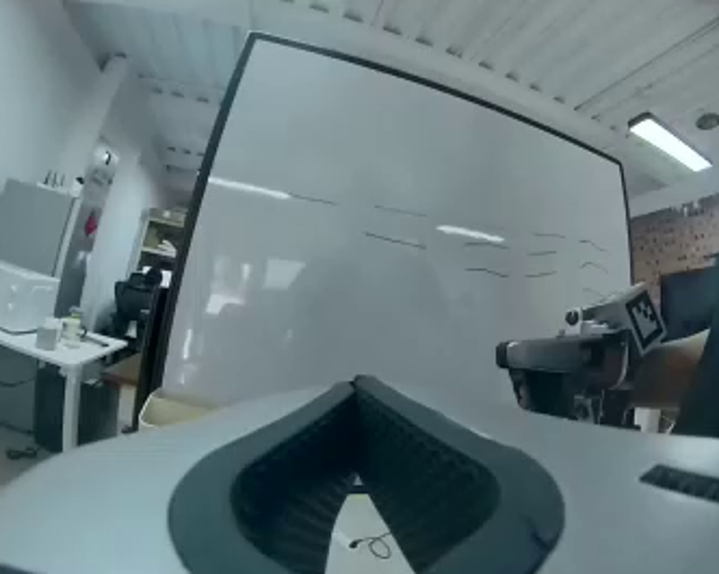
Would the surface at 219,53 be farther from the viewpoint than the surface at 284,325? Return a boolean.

True

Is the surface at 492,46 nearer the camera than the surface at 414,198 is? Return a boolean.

False

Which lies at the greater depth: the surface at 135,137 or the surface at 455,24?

The surface at 135,137

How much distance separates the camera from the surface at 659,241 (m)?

Around 2.96 metres

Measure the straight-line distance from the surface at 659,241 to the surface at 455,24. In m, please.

Around 3.38 metres

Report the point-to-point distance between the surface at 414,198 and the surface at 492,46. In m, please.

Around 1.96 metres

